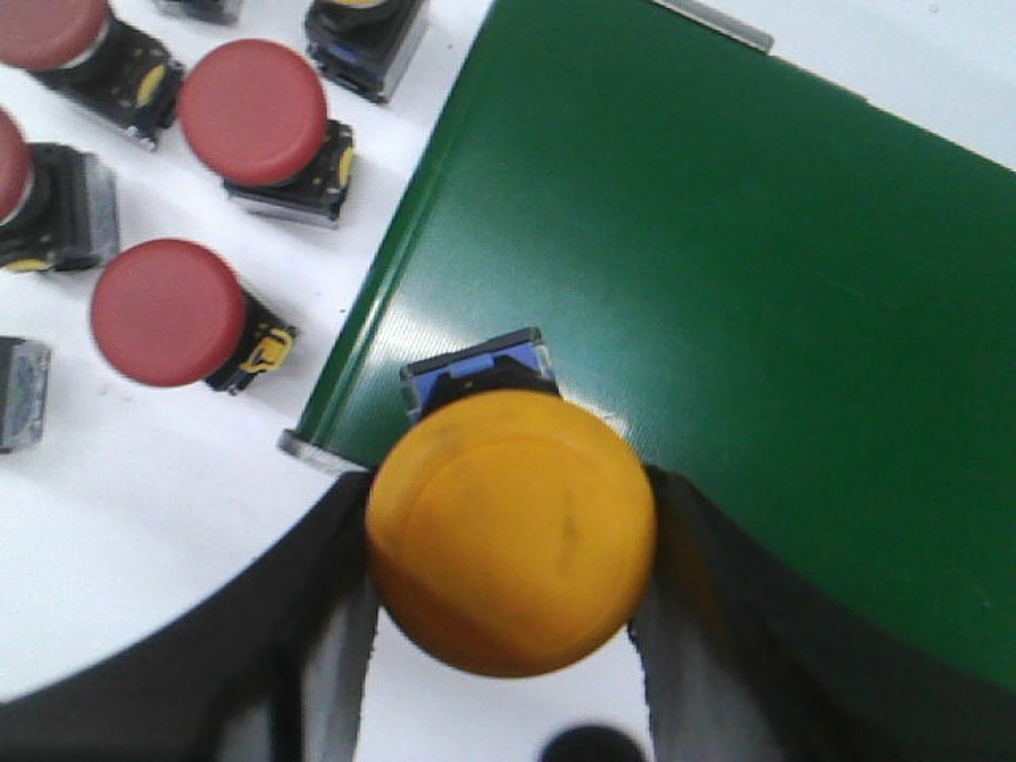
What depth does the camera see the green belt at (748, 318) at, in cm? That's 22.0 cm.
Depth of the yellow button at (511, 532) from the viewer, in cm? Approximately 10.1 cm.
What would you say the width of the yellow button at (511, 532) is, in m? Around 0.039 m across.
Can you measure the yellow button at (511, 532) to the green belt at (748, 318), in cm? The distance is about 14.0 cm.
